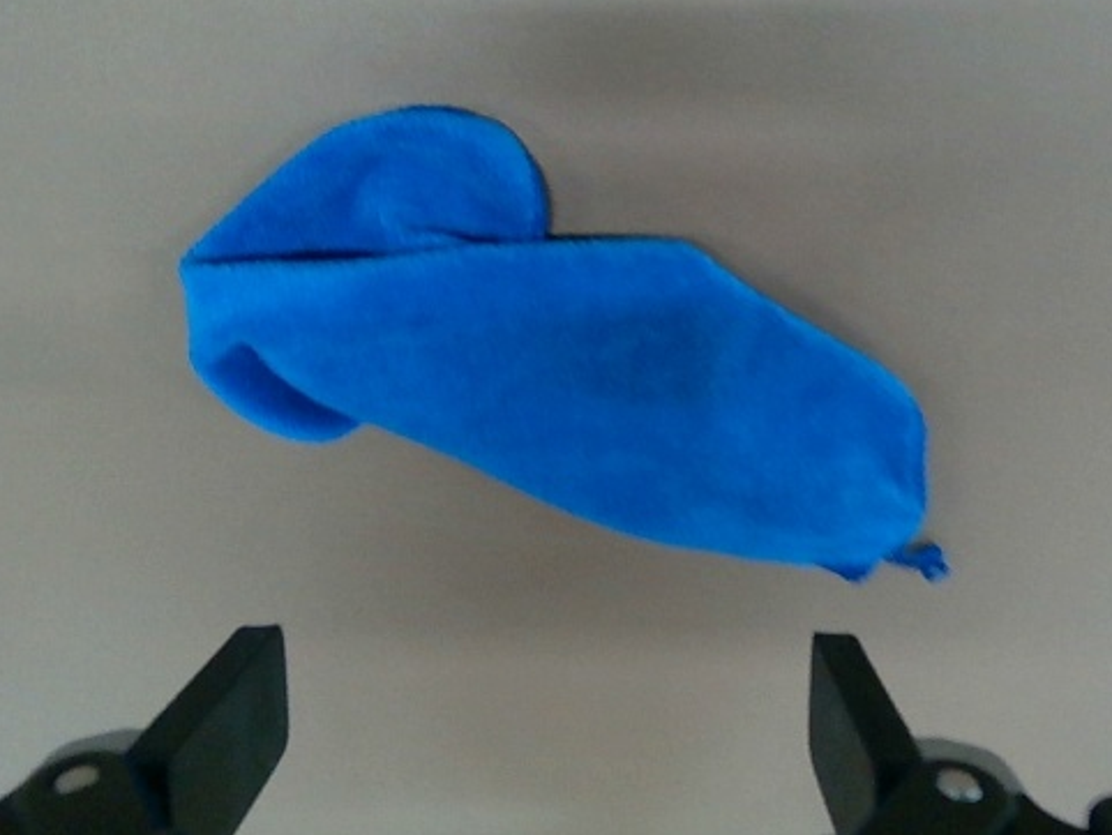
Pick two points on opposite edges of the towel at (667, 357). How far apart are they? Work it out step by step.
Real span ≈ 25.8 cm
Edge pixels: (213, 227), (923, 430)
Apparent span = √((923 - 213)² + (430 - 227)²) = 738 px
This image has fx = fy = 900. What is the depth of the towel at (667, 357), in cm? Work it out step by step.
Depth = focal length · real span / apparent span = 900 · 25.8 / 738 = 31.5 cm
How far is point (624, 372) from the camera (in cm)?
31.6
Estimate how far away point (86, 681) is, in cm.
40.1
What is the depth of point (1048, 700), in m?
0.397
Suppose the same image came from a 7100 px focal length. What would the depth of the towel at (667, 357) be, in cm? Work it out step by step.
Depth = focal length · real span / apparent span = 7100 · 25.8 / 738 = 248.2 cm
